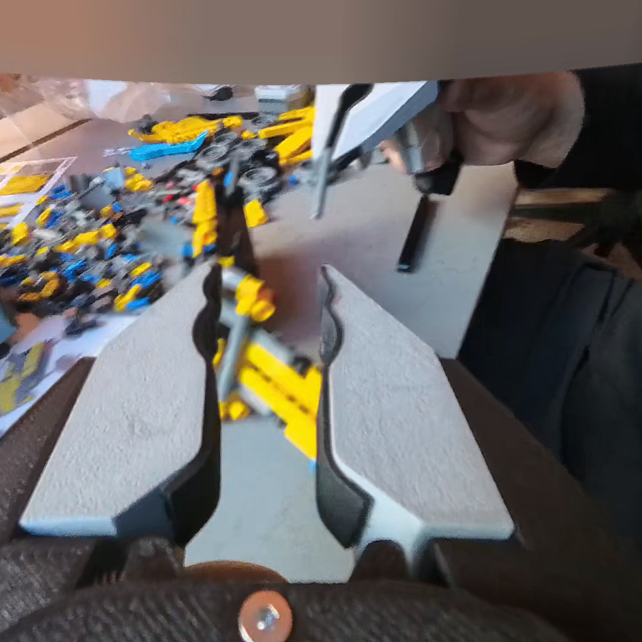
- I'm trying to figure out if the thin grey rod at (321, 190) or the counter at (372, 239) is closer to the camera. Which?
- the thin grey rod
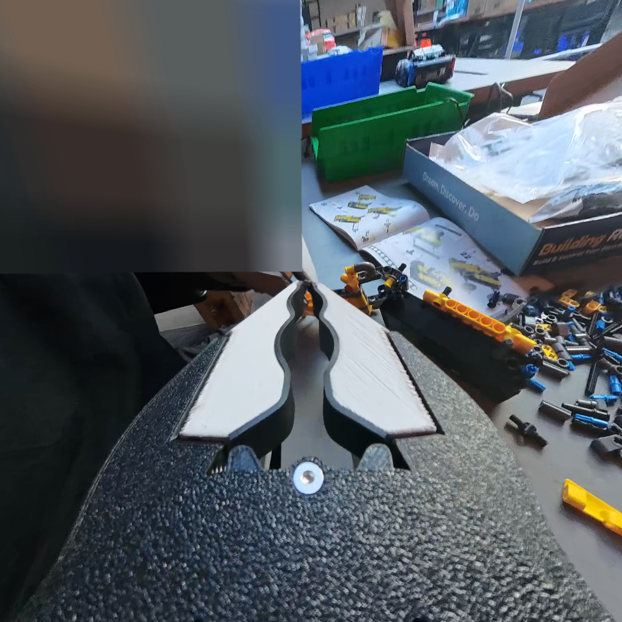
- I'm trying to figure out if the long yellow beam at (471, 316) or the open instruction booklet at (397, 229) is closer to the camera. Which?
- the long yellow beam
